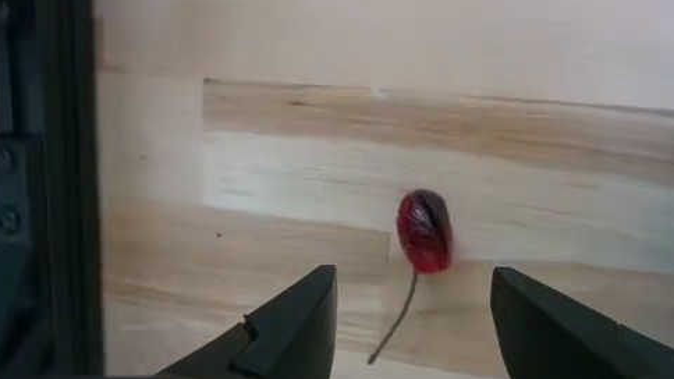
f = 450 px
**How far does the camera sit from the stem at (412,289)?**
5.7 in

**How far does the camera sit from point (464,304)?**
5.5 in

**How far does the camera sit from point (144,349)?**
7.3 in

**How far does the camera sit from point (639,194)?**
4.7 in

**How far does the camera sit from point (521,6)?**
4.9 in

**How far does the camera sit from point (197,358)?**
2.5 in

